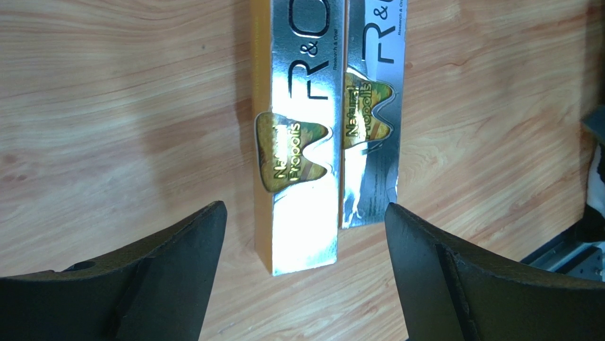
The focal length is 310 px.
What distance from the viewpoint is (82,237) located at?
184 millimetres

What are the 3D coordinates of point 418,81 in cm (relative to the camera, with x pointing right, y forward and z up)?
(9.6, 26.4, 7.9)

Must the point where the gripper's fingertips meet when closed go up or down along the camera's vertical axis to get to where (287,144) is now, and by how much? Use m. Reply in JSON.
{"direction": "up", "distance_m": 0.036}

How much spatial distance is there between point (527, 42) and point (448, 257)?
0.330 m

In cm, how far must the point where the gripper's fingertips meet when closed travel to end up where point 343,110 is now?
7.8

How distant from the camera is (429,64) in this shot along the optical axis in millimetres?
265

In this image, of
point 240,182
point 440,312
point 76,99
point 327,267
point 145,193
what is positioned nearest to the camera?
point 440,312

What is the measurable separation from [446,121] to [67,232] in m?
0.303

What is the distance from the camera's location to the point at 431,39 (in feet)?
0.859

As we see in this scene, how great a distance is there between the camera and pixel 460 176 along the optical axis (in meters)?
0.303

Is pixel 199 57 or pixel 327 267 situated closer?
pixel 199 57

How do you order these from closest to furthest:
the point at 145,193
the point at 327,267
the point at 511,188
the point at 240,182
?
the point at 145,193, the point at 240,182, the point at 327,267, the point at 511,188

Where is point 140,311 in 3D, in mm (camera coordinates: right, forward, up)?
(-40, 72, -33)

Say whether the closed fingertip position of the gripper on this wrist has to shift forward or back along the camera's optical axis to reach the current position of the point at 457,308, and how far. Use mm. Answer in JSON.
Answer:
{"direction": "back", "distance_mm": 69}

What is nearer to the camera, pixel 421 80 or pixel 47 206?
pixel 47 206

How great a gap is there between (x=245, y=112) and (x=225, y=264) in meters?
0.110

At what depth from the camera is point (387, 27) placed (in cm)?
19.6

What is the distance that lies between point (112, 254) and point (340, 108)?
0.482 feet

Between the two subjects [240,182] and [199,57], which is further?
[240,182]

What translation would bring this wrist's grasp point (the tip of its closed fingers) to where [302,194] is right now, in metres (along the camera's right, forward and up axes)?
(-0.002, 0.045, 0.005)

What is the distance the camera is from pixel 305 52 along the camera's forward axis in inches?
7.09

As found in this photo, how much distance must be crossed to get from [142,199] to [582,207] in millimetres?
518

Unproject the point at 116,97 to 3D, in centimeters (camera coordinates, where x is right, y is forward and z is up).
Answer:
(-11.3, 17.9, 4.5)

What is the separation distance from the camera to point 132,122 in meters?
0.185

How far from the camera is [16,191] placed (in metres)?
0.168

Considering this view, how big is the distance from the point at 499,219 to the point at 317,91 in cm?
27.7

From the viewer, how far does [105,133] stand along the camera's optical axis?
0.180m
